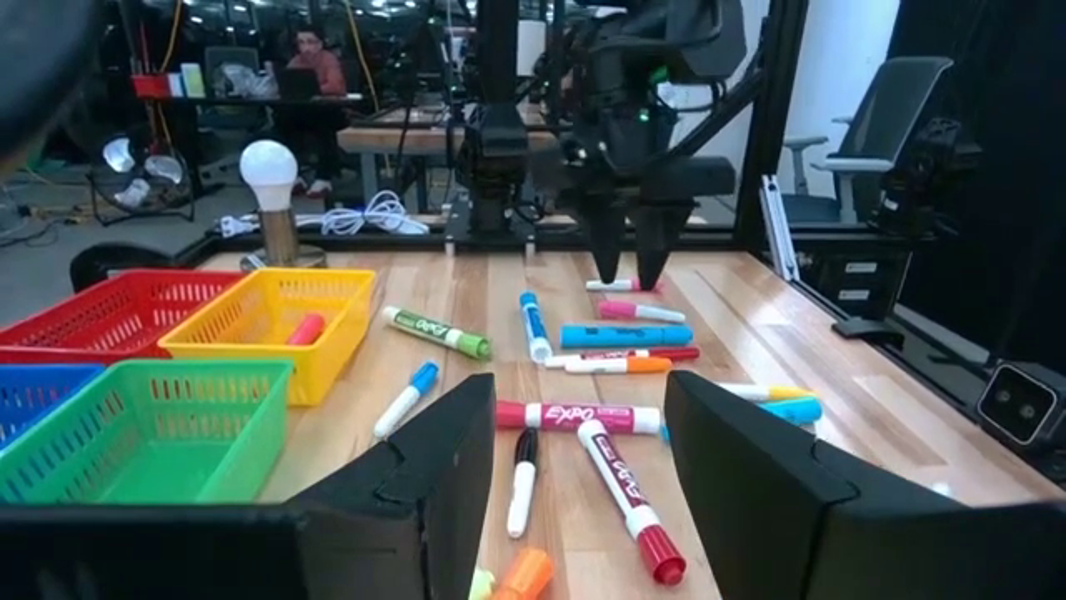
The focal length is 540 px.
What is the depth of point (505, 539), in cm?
29.2
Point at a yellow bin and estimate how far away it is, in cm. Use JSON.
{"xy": [242, 325], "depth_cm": 46.2}
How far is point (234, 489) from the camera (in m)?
0.276
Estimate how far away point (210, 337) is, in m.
0.417
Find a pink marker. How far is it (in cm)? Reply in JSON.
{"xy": [612, 309], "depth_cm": 55.3}
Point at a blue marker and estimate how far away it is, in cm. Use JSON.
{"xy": [578, 335], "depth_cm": 49.0}
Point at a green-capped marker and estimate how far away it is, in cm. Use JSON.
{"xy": [423, 327], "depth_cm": 49.5}
